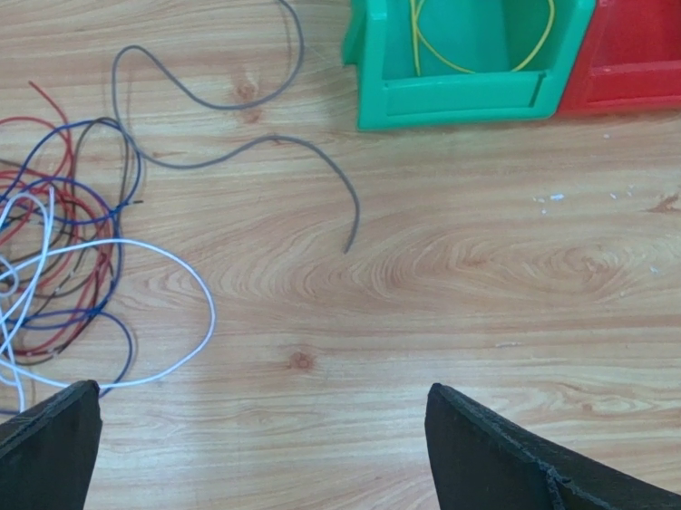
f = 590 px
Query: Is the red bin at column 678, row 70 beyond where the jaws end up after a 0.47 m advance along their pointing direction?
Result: No.
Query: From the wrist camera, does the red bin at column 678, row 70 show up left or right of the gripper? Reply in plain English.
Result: With the gripper as reference, the red bin at column 678, row 70 sits to the right.
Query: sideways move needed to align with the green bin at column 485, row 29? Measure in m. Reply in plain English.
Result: In the left-right direction, the green bin at column 485, row 29 is displaced from the claw by 0.141 m right.
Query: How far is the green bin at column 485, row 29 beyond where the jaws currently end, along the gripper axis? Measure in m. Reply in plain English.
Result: The approach-axis offset between the TCP and the green bin at column 485, row 29 is 0.314 m.
